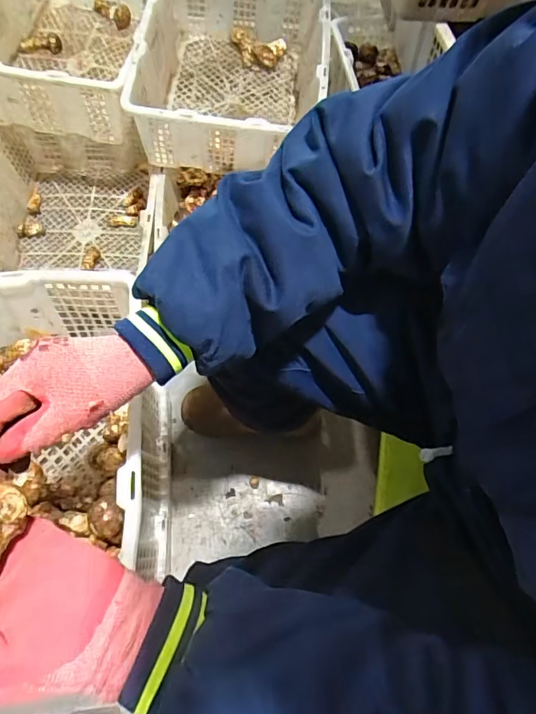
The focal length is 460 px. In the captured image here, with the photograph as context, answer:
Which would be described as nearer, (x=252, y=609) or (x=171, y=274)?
(x=252, y=609)

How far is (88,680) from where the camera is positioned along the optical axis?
26.7cm

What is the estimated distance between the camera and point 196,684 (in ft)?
0.807

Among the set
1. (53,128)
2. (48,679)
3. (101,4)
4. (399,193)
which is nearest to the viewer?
(48,679)

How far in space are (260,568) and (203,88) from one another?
93.9cm

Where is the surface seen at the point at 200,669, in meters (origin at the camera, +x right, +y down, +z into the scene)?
(-0.035, 0.157, 0.250)

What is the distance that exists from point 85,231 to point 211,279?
78.3 centimetres

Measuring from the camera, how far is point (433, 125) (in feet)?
0.924

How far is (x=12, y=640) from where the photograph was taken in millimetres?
263

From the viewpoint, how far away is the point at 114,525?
48.0 centimetres

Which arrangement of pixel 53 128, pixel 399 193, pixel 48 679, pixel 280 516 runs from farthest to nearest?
pixel 53 128, pixel 280 516, pixel 399 193, pixel 48 679

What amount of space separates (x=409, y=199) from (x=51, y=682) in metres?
0.359

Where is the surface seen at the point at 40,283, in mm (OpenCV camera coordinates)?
(-268, -88, 524)

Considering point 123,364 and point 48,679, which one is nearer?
point 48,679

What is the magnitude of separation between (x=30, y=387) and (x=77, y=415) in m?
0.036

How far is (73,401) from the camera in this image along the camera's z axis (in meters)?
0.314

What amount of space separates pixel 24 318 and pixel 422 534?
503 millimetres

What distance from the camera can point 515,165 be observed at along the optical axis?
9.23 inches

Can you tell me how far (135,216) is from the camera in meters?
0.997

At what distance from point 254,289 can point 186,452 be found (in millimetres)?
563

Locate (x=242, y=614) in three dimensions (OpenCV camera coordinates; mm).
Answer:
(-15, 144, 278)

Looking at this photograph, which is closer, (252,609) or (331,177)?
(252,609)

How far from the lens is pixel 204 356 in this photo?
0.340m
